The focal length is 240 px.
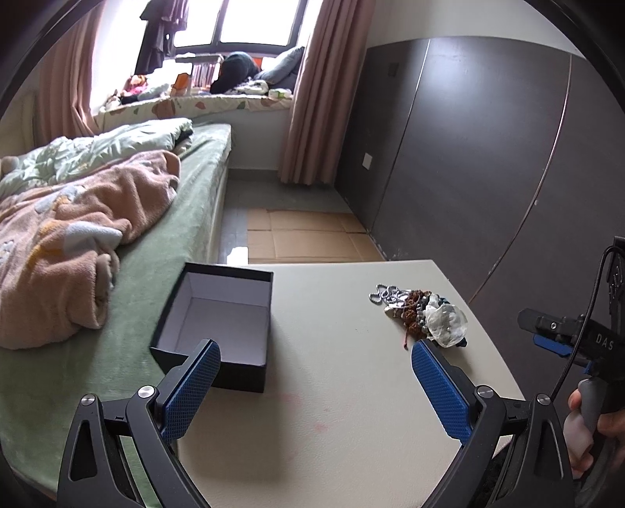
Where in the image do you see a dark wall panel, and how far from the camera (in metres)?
[488,175], 0.577 metres

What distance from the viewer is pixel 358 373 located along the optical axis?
0.245 m

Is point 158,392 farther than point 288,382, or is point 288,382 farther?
point 288,382

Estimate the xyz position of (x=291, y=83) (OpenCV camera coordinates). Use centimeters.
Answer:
(-16.4, -135.6, 133.4)

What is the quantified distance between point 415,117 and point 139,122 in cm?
168.5

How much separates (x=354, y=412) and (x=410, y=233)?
3.066 feet

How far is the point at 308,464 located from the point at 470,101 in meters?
1.043

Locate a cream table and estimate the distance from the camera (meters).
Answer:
(336, 387), 0.228 meters

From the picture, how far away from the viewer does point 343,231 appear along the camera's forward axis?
1.327 metres

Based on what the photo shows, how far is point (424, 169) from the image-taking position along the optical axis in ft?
2.861

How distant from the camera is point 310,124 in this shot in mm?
1349

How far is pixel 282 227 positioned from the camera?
125.7 centimetres

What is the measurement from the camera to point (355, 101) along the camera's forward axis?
1.373 meters

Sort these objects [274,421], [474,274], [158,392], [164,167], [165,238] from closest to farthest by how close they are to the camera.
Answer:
1. [158,392]
2. [274,421]
3. [165,238]
4. [164,167]
5. [474,274]

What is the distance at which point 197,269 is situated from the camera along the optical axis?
0.244m

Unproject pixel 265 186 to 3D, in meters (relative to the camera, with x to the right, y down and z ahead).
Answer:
(-0.345, -0.609, 1.616)

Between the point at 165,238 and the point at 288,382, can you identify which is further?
the point at 165,238

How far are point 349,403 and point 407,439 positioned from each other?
76 millimetres

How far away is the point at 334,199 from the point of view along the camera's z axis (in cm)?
163.9

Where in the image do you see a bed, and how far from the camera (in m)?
[117,242], 0.274 m
